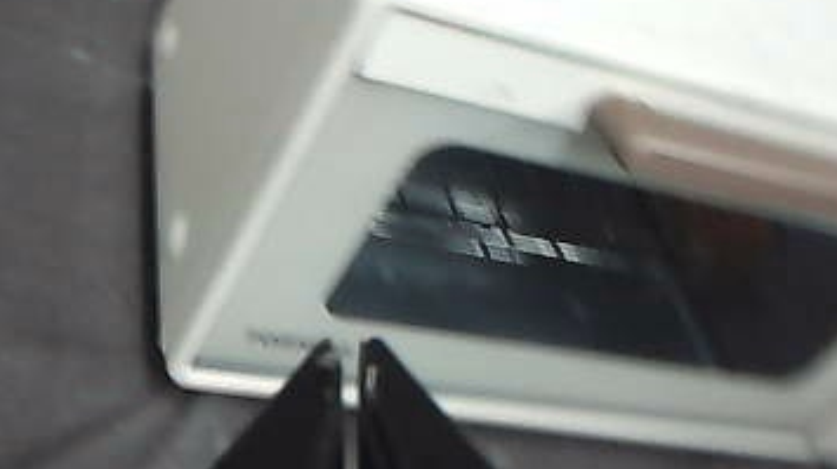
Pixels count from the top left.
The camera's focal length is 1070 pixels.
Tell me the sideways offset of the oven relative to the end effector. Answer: Right by 0.076 m
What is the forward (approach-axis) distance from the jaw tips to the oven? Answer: Roughly 0.195 m
